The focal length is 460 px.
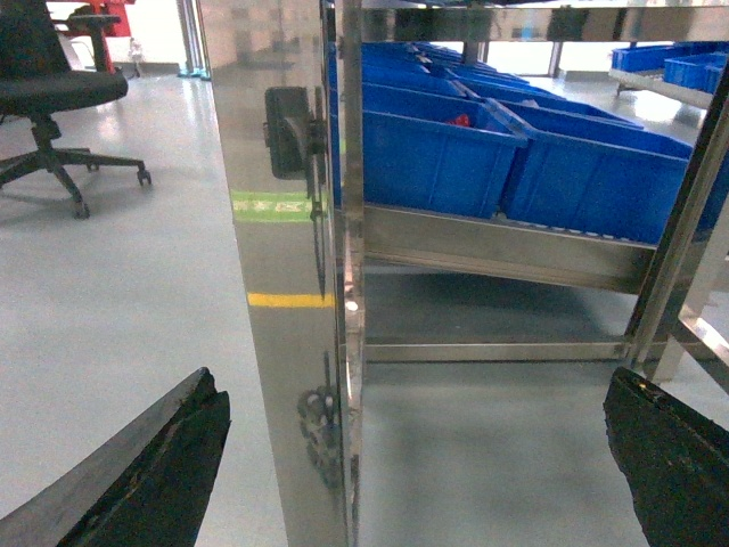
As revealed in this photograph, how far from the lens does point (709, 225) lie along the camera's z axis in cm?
71.9

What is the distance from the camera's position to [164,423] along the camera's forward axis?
0.08 meters

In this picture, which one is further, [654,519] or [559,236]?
[559,236]

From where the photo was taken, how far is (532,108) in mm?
1096

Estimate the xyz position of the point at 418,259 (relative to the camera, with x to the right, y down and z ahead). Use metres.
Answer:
(0.087, -0.046, 0.877)

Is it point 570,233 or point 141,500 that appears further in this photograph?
point 570,233

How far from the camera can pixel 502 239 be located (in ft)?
2.81

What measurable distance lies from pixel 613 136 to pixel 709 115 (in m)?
0.43

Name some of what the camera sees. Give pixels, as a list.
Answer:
- shiny steel post (297, 274)
- office chair (57, 91)

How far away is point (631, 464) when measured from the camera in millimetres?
93

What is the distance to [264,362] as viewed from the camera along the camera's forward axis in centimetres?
20.1

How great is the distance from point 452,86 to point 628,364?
91.9 centimetres

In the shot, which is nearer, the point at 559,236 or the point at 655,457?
the point at 655,457

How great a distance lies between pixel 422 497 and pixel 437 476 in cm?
4.8

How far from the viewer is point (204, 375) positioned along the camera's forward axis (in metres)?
0.10

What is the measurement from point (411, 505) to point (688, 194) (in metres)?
0.68

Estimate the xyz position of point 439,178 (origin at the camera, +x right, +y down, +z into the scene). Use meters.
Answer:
(0.120, -0.191, 0.834)

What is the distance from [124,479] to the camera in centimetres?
6.8
